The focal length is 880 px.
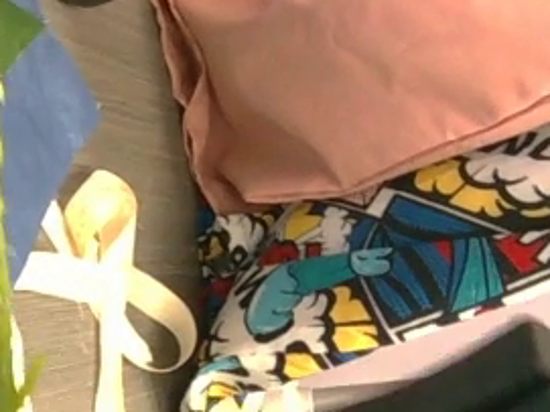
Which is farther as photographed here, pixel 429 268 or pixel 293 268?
pixel 293 268

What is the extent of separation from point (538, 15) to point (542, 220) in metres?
0.118

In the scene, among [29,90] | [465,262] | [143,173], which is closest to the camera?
[29,90]

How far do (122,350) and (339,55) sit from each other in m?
0.240

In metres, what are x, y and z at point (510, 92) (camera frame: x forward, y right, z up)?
(0.576, 0.134, 0.065)

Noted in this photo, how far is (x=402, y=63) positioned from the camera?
599mm

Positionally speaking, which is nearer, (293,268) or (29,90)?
(29,90)

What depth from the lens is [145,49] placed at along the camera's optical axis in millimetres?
670

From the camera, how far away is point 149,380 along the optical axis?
23.35 inches

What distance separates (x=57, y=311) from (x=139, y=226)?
133mm

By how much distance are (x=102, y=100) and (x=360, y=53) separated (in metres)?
0.169

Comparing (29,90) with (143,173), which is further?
(143,173)

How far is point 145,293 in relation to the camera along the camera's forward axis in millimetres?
595

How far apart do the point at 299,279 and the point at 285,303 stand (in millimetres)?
25

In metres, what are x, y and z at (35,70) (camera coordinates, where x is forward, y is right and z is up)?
(0.504, -0.138, 0.080)

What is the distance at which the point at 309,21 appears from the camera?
2.043 ft

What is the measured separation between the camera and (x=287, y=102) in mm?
645

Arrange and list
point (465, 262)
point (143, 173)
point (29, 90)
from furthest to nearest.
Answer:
point (143, 173) > point (465, 262) > point (29, 90)

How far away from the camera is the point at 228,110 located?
69.3 centimetres

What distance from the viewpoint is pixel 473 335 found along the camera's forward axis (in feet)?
1.843

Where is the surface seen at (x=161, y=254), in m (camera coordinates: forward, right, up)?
(0.645, -0.083, -0.035)

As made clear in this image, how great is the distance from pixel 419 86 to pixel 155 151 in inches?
7.44

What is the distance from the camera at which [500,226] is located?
1.887 feet
